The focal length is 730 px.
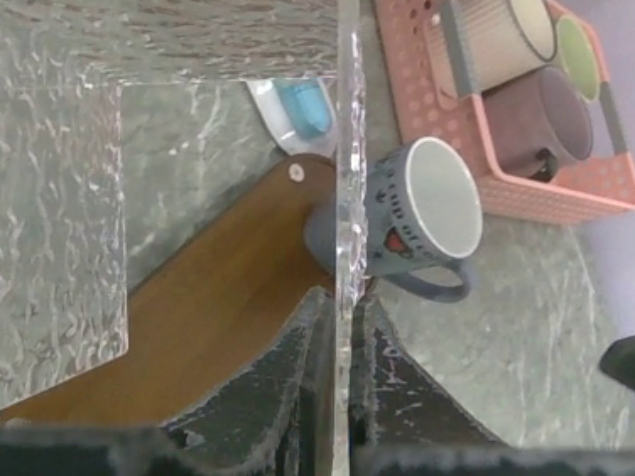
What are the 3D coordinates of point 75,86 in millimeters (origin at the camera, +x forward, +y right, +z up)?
(197, -63, 40)

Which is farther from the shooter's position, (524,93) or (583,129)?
(583,129)

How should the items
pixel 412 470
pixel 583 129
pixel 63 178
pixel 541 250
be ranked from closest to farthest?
pixel 412 470 < pixel 63 178 < pixel 583 129 < pixel 541 250

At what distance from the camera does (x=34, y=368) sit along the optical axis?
0.608ft

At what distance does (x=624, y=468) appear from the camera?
0.107 ft

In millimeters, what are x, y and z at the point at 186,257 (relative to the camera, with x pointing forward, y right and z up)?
(369, -64, -9)

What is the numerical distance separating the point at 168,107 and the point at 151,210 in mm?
65

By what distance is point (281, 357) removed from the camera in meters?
0.11

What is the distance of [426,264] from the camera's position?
38.8 cm

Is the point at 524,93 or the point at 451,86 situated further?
the point at 524,93

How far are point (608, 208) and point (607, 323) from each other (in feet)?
0.51

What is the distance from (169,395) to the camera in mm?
342

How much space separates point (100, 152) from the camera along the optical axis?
0.711 feet

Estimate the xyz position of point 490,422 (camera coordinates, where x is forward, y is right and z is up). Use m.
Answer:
(0.559, 0.135, -0.143)

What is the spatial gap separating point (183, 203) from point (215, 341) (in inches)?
3.35

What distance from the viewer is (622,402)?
28.91 inches

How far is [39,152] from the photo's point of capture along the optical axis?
0.18 metres

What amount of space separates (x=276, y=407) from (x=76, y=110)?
13.9cm

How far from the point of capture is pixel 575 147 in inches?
24.80

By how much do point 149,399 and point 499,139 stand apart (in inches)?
15.55

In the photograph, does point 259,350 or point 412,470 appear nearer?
point 412,470

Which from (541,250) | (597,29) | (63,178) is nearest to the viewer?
(63,178)

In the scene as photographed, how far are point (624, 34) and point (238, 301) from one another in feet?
2.06
